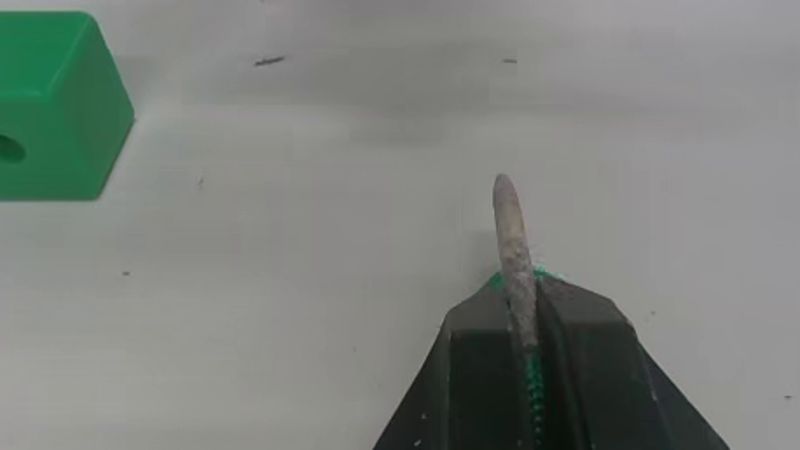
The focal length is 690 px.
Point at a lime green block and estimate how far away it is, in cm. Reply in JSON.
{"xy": [20, 103], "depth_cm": 12.9}
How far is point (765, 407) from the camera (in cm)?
11.9
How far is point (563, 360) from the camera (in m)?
0.07
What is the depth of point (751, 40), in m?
0.20
